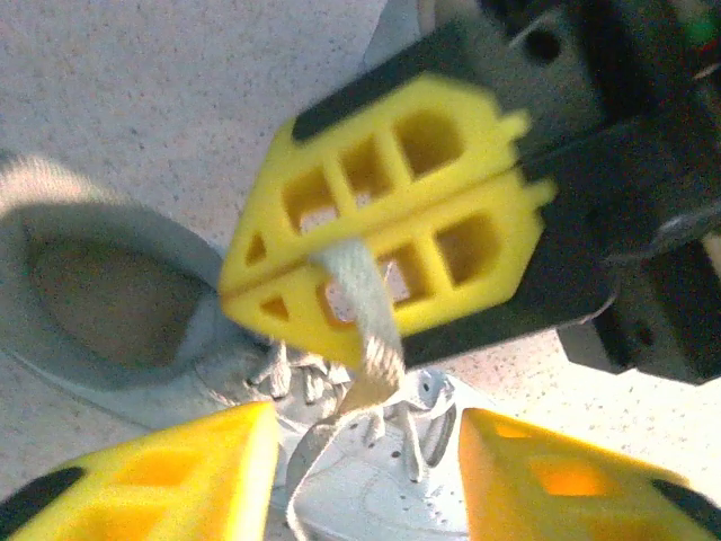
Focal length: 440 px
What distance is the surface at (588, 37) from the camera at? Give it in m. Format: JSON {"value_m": 0.071}
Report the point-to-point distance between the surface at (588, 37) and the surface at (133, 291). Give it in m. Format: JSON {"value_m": 0.235}
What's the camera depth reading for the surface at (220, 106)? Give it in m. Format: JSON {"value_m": 0.298}
